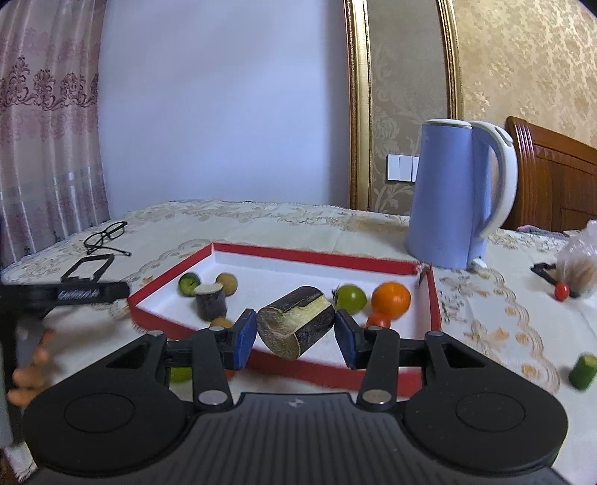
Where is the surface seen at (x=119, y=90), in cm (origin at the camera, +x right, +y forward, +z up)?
(-86.0, 99.8, 77.3)

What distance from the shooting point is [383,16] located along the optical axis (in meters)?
0.69

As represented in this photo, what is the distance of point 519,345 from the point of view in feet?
0.70

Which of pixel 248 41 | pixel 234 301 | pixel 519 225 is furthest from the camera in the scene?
pixel 248 41

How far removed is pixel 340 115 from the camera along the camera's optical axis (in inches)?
36.80

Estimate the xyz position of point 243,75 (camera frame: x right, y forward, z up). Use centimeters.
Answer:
(-20.2, 92.7, 67.8)

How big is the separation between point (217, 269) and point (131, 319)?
0.513 feet

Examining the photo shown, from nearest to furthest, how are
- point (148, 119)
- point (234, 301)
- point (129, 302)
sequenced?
point (129, 302) → point (234, 301) → point (148, 119)

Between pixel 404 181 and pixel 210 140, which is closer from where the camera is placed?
pixel 404 181

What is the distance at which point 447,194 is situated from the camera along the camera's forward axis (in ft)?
1.20

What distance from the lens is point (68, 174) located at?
98.2cm

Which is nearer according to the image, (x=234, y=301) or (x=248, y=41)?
(x=234, y=301)

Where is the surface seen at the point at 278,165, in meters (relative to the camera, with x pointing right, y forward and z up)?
(-0.065, 1.038, 0.323)

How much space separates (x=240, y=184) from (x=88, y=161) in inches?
33.69

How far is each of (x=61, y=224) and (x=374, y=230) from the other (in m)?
1.35

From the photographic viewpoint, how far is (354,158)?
88.6 centimetres

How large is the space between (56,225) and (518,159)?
1960 millimetres

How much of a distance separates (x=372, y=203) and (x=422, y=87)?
0.46 metres

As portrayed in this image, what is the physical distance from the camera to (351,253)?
18.04 inches

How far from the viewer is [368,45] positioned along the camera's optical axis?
740mm

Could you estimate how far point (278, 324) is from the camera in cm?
12.7

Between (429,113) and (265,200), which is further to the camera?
(265,200)

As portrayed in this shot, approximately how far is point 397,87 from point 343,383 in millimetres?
933
